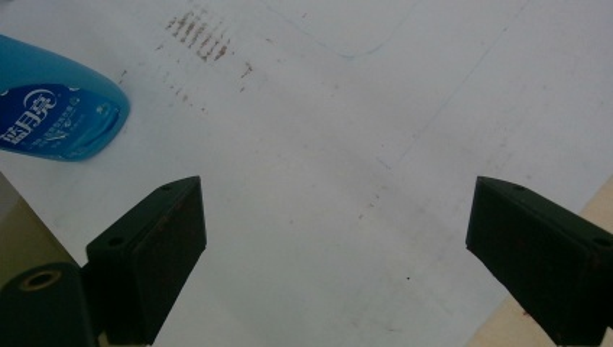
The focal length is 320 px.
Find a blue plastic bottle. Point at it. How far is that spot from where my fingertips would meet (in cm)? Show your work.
Where the fingertips would meet: at (330, 191), depth ≈ 11.2 cm
Blue plastic bottle: at (64, 106), depth ≈ 24.6 cm
Ahead = object depth − fingertip depth = 24.6 − 11.2 = 13.4 cm
Right of the fingertips ≈ -20.0 cm
Down from the fingertips ≈ -5.9 cm
Distance = √(ahead² + right² + down²) = √(13.4² + (-20.0)² + (-5.9)²) = 24.8 cm
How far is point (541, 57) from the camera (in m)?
0.245
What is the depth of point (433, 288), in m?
0.236
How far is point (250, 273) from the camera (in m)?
0.262
